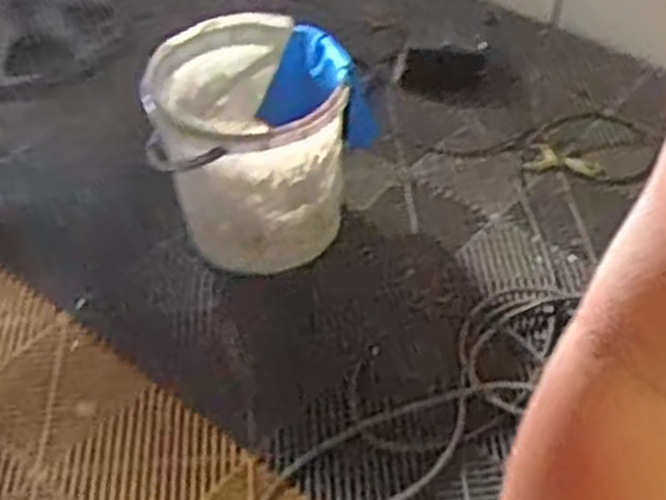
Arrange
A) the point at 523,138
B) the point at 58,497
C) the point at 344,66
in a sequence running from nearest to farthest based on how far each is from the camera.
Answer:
the point at 58,497, the point at 344,66, the point at 523,138

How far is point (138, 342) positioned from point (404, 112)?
66.6 centimetres

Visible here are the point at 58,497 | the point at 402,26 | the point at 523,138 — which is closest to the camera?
the point at 58,497

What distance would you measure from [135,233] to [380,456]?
31.04 inches

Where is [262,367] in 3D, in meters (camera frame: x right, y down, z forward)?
(-0.105, 0.176, 1.425)

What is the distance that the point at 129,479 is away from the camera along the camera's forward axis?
1.285m

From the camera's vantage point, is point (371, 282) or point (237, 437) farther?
point (371, 282)

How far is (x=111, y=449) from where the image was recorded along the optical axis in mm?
1323

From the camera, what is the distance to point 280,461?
127.5 cm

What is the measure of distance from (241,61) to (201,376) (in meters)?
0.499

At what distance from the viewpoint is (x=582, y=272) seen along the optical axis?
148.5cm

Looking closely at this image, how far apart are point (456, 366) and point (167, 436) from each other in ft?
1.385

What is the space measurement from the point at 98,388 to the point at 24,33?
2.620 ft

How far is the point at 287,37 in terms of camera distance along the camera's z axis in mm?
1515

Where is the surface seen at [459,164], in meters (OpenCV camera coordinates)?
(0.228, -0.154, 1.680)

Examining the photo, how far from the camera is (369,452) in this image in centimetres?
127.4

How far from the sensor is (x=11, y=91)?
190.4 centimetres

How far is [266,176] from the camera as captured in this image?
53.71 inches

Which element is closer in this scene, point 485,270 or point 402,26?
point 485,270

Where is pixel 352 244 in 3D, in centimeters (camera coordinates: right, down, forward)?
(3.2, -0.9, 155.4)

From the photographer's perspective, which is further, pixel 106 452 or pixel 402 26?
pixel 402 26

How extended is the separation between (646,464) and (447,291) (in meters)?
1.122

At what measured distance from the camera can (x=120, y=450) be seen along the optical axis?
1322 millimetres
